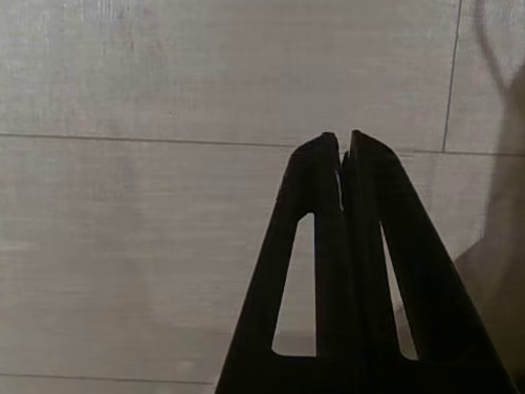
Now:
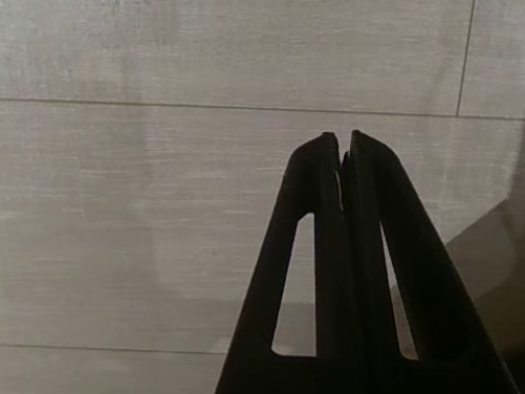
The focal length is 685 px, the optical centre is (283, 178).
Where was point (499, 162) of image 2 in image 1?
[483, 195]
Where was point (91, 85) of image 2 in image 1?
[106, 122]
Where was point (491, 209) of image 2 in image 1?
[479, 239]
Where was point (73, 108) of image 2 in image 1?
[89, 144]
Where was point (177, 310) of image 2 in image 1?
[181, 339]
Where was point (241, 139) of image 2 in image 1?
[244, 173]
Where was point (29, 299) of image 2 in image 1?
[40, 328]
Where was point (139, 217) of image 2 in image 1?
[147, 247]
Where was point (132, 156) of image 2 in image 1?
[142, 189]
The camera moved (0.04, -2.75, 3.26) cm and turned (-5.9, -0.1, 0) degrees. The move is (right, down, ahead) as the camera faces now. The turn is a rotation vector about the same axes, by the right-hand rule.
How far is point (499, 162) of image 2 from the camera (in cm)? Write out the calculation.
Same point in image 1: (483, 195)
Lens distortion: small
Without the rotation = (483, 195) rotated by (5.9, 0.1, 0) degrees = (485, 124)
Disparity in y = 124 - 162 = -38 px
Pixels from centre = 124 - 178 = -54 px
Depth = (focal length · move down - pixels from centre · move ahead) / disparity = (685 · (-2.75) - (-54) · 3.26) / (-38) = (-1883.75 - (-176.04)) / (-38) = -1707.71 / (-38) = 44.9 cm
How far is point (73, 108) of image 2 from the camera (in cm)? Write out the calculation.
Same point in image 1: (89, 144)
Lens distortion: small
Without the rotation = (89, 144) rotated by (5.9, 0.1, 0) degrees = (88, 73)
Disparity in y = 73 - 108 = -35 px
Pixels from centre = 73 - 178 = -105 px
Depth = (focal length · move down - pixels from centre · move ahead) / disparity = (685 · (-2.75) - (-105) · 3.26) / (-35) = (-1883.75 - (-342.3)) / (-35) = -1541.45 / (-35) = 44.0 cm
